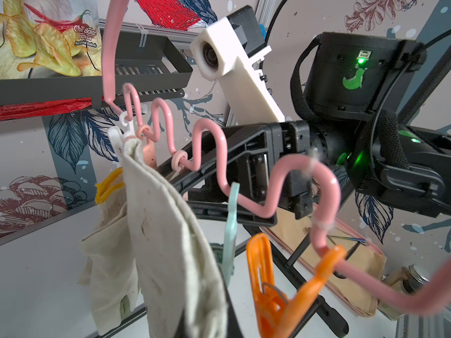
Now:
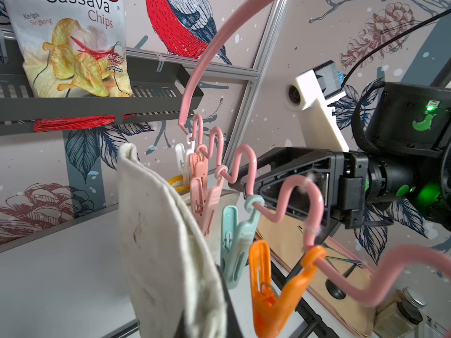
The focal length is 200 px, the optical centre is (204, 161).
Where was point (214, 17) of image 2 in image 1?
out of view
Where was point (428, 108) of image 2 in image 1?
moved
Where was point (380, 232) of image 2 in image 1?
[386, 209]
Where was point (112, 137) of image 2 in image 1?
[99, 123]
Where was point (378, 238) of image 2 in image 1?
[383, 215]
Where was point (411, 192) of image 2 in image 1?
moved
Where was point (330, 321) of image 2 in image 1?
[333, 300]
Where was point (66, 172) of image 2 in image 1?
[52, 163]
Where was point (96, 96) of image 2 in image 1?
[64, 75]
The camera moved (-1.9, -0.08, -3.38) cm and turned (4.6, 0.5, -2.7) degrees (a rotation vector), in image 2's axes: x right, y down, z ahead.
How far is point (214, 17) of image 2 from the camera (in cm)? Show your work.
Same point in image 1: out of view, so can't triangulate
Estimated depth ≈ 58.4 cm
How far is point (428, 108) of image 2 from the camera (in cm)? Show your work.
Same point in image 1: it moved, so can't triangulate
Estimated depth ≈ 18.2 cm
